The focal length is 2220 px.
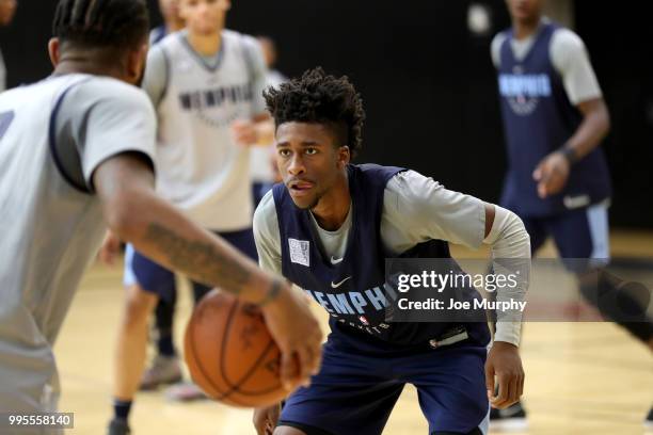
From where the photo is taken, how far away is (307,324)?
464 cm

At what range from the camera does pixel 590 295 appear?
10.3 m

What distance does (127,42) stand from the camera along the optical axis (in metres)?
5.16

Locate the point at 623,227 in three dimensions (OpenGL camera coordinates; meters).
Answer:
(3.77, -0.13, -28.20)

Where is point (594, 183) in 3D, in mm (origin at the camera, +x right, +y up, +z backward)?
(1383, 173, -11453)

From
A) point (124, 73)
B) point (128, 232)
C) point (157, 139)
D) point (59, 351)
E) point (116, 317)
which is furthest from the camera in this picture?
point (116, 317)

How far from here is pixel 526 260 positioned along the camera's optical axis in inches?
267

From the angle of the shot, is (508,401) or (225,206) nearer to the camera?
(508,401)

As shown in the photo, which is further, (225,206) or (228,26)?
(228,26)

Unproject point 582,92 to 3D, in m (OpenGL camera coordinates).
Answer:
(1.28, 0.63, -11.16)

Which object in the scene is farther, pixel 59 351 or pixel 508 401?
pixel 59 351

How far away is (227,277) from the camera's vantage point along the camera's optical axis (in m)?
4.48

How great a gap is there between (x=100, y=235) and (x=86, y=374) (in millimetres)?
8716

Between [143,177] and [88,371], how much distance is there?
9.53 metres

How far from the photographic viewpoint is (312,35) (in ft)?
87.0

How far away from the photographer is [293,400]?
7.07 m

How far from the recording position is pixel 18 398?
189 inches

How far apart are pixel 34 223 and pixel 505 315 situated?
2.25 meters

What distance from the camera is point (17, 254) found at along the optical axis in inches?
188

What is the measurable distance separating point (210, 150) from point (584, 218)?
1.99m

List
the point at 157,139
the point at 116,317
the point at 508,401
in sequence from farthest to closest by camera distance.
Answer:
the point at 116,317
the point at 157,139
the point at 508,401

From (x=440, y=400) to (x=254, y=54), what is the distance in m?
5.37

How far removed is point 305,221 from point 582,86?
450 cm
